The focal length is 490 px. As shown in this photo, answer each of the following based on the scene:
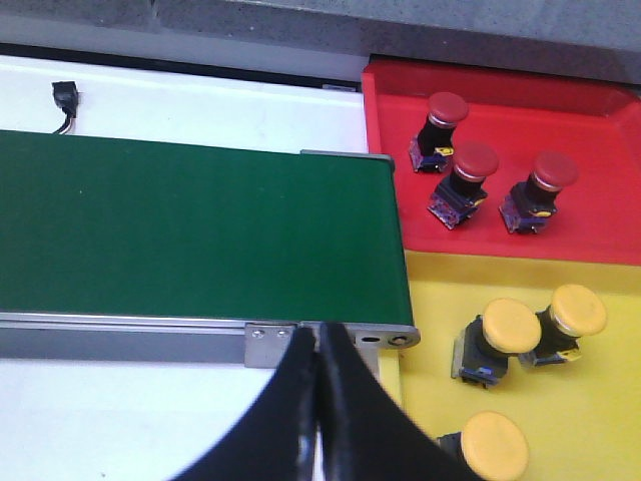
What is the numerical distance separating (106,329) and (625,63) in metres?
0.552

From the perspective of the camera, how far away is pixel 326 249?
34.6 centimetres

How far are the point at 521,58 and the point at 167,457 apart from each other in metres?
0.488

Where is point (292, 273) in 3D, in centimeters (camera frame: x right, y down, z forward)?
(-1.6, 3.0, 33.1)

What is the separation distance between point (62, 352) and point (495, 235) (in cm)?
36.5

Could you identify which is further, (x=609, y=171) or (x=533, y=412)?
(x=609, y=171)

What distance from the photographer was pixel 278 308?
31.5 cm

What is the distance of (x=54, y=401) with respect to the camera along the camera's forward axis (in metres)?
0.331

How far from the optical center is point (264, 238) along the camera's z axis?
0.345 metres

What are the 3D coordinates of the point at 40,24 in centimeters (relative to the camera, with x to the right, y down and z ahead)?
(-28.0, -20.6, 50.2)

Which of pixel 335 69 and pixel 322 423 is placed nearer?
pixel 322 423

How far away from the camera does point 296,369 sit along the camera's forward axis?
90 millimetres

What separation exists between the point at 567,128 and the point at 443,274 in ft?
0.902

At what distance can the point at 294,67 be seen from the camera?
548mm

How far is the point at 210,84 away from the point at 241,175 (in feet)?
0.689

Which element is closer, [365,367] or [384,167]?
[365,367]

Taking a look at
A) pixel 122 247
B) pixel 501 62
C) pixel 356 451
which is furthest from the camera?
pixel 501 62

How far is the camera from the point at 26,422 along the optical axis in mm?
322

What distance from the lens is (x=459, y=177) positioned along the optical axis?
1.358ft

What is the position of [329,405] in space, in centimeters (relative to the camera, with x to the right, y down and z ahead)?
(0.2, 3.0, 8.5)

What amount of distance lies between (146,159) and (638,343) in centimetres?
41.9

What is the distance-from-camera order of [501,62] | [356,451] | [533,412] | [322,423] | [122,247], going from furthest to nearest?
1. [501,62]
2. [533,412]
3. [122,247]
4. [322,423]
5. [356,451]

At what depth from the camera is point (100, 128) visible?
0.481 metres
